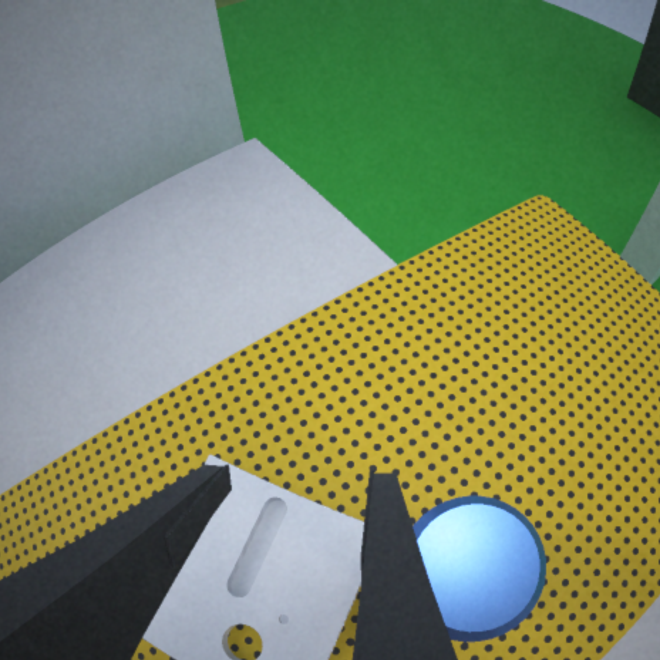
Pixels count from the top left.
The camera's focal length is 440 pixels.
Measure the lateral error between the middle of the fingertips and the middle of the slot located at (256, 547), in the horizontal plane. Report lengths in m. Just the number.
0.051
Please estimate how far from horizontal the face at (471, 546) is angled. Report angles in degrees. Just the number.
0
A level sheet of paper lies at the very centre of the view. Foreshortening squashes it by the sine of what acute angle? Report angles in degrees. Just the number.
56
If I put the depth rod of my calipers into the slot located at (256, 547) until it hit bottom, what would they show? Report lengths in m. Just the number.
0.009
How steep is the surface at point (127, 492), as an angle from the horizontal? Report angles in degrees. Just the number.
0
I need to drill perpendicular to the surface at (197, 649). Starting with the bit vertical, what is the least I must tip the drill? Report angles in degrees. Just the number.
0
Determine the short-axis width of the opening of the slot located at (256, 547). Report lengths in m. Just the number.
0.016
